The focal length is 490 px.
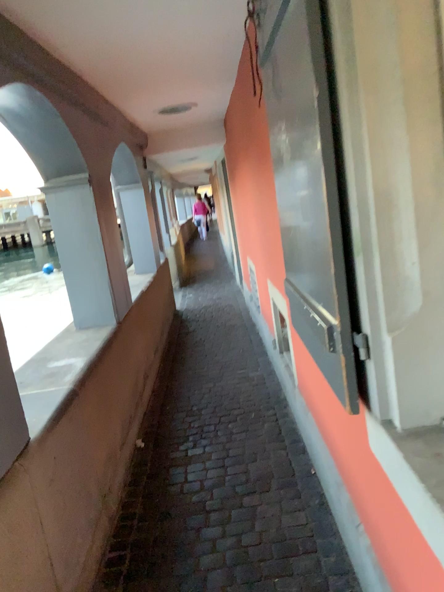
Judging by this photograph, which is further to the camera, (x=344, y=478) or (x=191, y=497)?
(x=191, y=497)

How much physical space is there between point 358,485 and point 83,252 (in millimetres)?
2192

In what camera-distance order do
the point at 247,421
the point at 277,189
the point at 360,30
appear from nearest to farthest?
the point at 360,30 → the point at 277,189 → the point at 247,421

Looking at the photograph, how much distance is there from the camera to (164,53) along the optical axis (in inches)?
101

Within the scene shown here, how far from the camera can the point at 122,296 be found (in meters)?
3.44

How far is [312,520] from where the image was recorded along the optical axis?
2.10 metres

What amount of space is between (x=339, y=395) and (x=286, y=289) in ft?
1.84

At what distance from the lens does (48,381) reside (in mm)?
2152

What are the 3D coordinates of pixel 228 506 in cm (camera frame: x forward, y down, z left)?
(227, 100, -4)

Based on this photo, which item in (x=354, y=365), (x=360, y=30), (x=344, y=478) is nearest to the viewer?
(x=360, y=30)

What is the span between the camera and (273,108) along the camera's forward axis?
5.51 ft

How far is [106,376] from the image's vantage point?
8.82 feet

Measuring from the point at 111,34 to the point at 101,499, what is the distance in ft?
6.89

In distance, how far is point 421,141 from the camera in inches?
39.4

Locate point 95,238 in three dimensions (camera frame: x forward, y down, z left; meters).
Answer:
(3.10, -0.32, 0.80)

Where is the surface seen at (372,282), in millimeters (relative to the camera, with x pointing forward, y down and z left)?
(1109, -17, -341)

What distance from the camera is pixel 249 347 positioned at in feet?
14.3

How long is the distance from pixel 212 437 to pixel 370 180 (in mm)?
2241

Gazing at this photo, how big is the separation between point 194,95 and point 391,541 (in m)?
3.12

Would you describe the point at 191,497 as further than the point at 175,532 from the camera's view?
Yes

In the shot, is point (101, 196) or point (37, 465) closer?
point (37, 465)

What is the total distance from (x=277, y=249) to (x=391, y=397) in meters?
2.15

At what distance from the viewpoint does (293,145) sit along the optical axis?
1356mm
